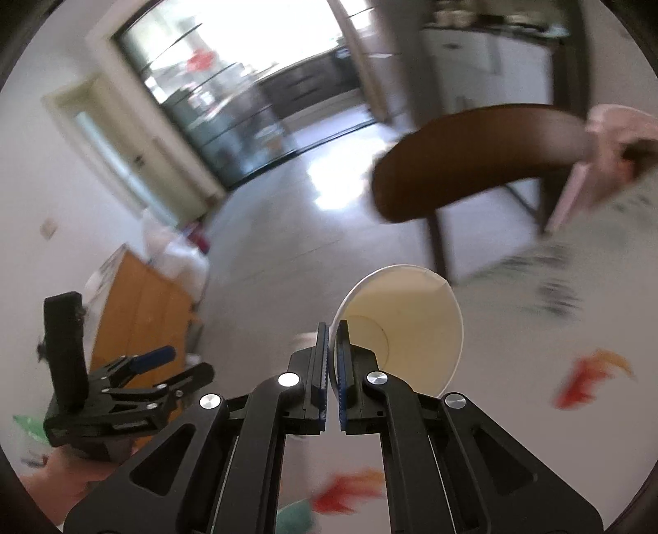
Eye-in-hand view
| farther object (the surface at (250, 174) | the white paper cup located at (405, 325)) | the surface at (250, 174) |
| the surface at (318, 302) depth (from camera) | 1.18 m |
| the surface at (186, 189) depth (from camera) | 2.07 m |
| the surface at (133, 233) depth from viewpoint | 1.26 m |
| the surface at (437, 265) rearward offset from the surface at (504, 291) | 0.23 m |
